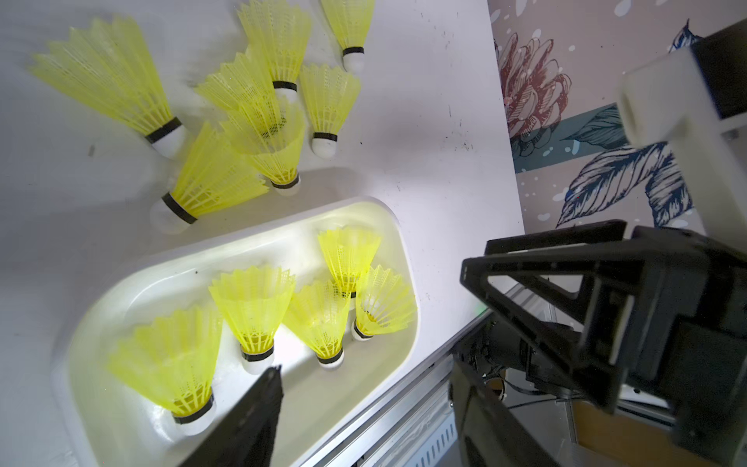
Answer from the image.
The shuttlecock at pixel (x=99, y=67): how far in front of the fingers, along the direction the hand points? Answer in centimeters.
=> approx. 11.7cm
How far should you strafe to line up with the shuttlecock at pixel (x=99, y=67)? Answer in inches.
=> left 6.3in
